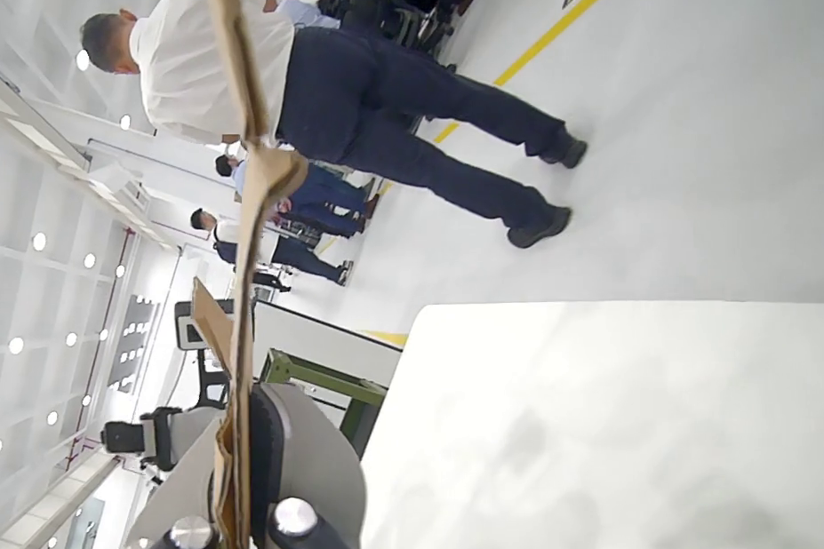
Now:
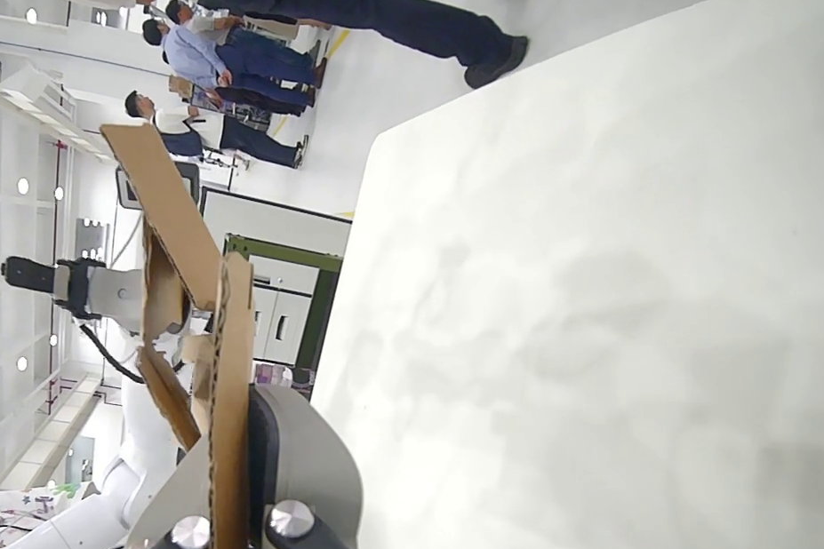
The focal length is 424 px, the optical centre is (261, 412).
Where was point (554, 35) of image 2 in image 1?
[597, 211]
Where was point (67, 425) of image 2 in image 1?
[81, 484]
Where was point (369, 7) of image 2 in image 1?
[425, 169]
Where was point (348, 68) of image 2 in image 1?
[398, 206]
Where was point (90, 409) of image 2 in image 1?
[107, 471]
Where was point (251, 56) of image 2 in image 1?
[312, 184]
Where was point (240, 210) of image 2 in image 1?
[285, 322]
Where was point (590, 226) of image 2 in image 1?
[631, 476]
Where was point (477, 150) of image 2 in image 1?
[523, 359]
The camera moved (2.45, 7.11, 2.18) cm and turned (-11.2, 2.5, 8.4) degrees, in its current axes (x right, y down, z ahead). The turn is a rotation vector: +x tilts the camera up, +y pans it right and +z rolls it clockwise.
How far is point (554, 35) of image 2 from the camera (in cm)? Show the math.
Same point in image 1: (597, 211)
Lens distortion: too large to triangulate
Depth by eye: about 98.6 cm
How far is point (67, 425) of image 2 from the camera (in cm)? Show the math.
Same point in image 1: (81, 484)
Lens distortion: small
Without the rotation = (81, 484) rotated by (11.2, -2.5, -8.4) degrees = (69, 428)
Parallax in y = 428 - 425 = 3 px, too small to triangulate
Depth by eye: about 656.6 cm
